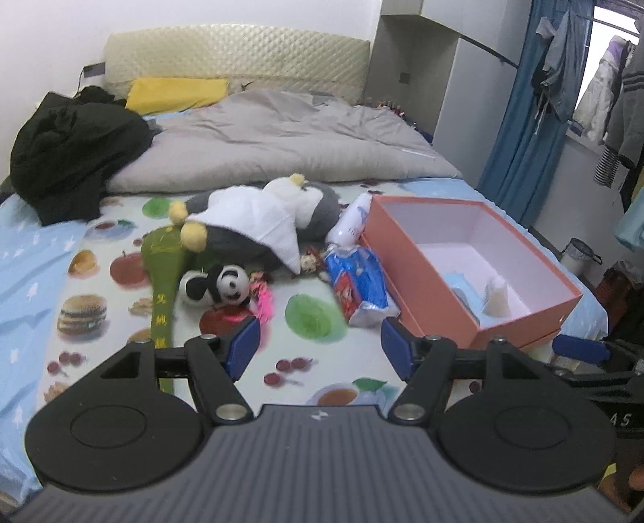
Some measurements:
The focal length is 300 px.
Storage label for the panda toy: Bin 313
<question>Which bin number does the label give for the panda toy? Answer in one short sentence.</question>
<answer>The panda toy goes in Bin 313.</answer>
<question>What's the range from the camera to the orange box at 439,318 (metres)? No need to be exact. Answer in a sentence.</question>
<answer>I'd estimate 0.37 m.</answer>
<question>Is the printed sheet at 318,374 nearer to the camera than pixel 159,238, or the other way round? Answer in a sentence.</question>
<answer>The printed sheet at 318,374 is nearer the lens.</answer>
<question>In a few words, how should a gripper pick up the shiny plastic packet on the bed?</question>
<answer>Pinch it gently by an edge.</answer>
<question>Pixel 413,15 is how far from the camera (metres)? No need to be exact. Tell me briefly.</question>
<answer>About 1.38 m.</answer>
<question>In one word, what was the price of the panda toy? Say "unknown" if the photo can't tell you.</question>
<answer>Unknown</answer>
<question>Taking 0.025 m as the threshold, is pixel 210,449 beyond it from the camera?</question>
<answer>Yes.</answer>
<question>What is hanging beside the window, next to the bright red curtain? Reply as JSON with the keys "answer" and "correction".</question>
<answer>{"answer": "clothes", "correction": "the curtain is blue, not red"}</answer>
